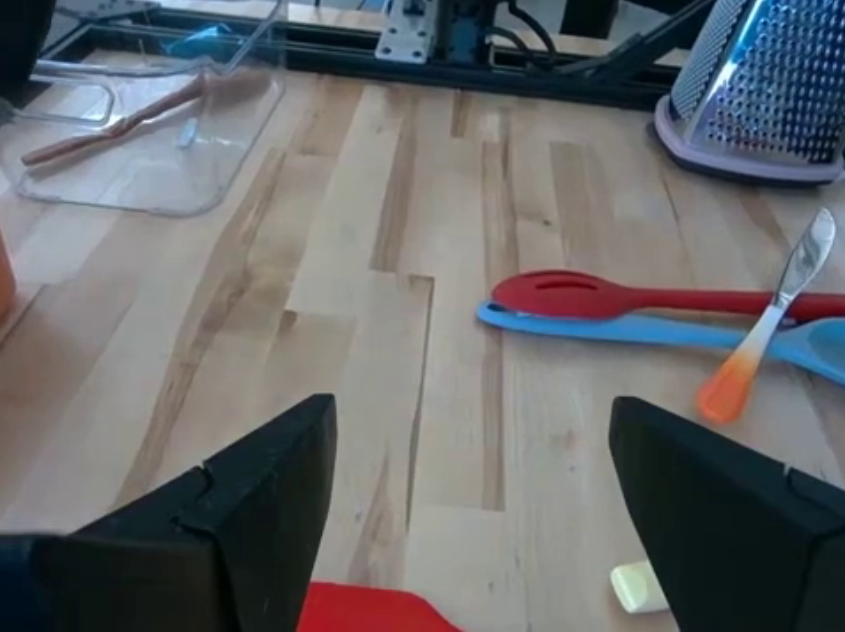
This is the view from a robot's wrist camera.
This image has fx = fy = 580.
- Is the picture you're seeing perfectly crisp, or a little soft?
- A little soft
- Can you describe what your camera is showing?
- Between two dark gripper fingers I see a light wooden surface with colourful kitchen utensils on the right, a metal grater behind them and a clear plastic container on the left.
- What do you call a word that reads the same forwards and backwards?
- A palindrome
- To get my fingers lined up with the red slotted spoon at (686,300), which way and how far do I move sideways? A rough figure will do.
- Something like 15 centimeters right.
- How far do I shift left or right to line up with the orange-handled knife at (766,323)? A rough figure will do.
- Looks like 19 centimeters right.
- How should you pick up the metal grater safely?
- Grip it gently but firmly, keeping clear of its sharp cutting holes so nothing gets scraped or damaged.
